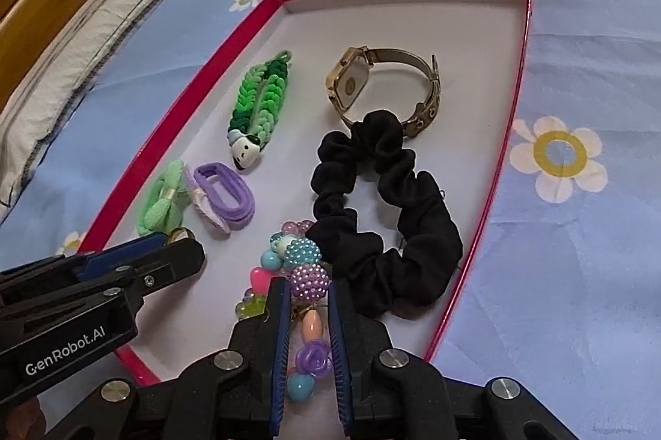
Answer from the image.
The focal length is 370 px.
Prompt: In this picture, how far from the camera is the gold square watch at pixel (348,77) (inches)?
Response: 7.7 inches

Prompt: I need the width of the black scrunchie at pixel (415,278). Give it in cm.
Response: 5.1 centimetres

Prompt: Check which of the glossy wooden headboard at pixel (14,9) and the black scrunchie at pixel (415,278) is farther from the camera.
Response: the glossy wooden headboard

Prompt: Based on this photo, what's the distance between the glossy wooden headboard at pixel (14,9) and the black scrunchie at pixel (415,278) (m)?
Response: 1.039 metres

